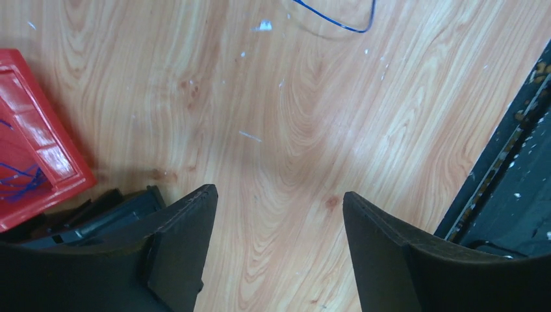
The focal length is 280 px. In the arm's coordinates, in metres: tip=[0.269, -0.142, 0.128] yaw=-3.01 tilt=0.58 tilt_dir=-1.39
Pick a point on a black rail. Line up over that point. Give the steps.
Black rail: at (513, 169)
Spot straight below the gripper: (285, 141)
Gap right in the picture ≈ 0.220 m
Gap up in the picture ≈ -0.022 m
Picture right, in the arm's axes = (cos(yaw), sin(yaw)) = (cos(-3.01), sin(-3.01)) = (-0.991, -0.131)
Picture up, in the arm's axes = (-sin(yaw), cos(yaw)) = (0.131, -0.991)
Move = gap right * picture right + gap up * picture up = 0.220 * (-0.991, -0.131) + (-0.022) * (0.131, -0.991) = (-0.221, -0.007) m
New position = tip + move = (0.269, -0.142) + (-0.221, -0.007) = (0.048, -0.149) m
Distance to move = sqrt((-0.221)^2 + (-0.007)^2) = 0.221 m
Lined up before the move (within 0.02 m)? 0.221 >= 0.02, so no
